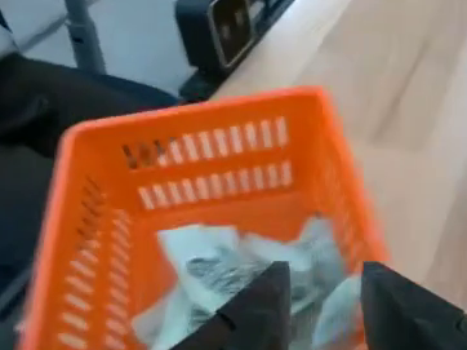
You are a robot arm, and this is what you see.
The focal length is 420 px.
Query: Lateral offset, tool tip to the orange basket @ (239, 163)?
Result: 1.3 inches left
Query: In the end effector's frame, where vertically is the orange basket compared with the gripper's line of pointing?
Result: 0.2 inches up
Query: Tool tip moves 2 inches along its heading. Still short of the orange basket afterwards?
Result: Yes
